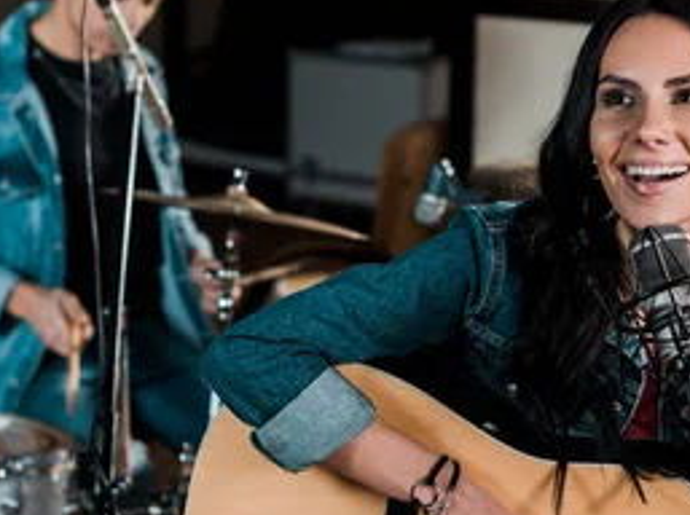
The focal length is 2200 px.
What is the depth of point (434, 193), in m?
3.43
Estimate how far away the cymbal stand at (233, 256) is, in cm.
312.7
